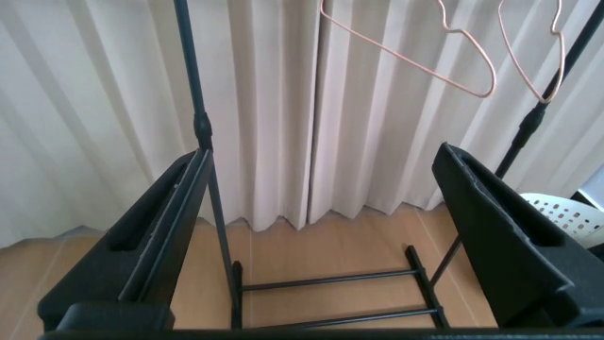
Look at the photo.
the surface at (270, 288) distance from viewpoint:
120.5 cm
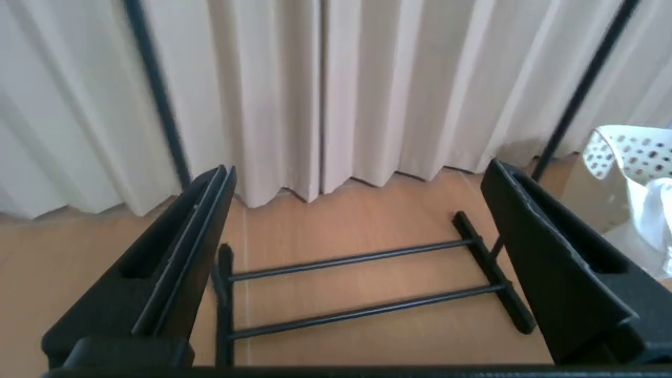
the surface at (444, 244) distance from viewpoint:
104.0 cm
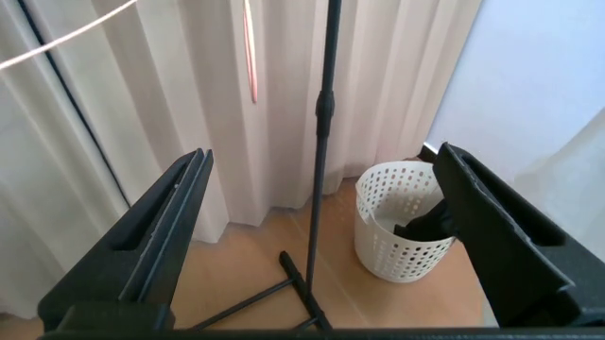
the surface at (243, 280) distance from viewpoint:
116.1 cm
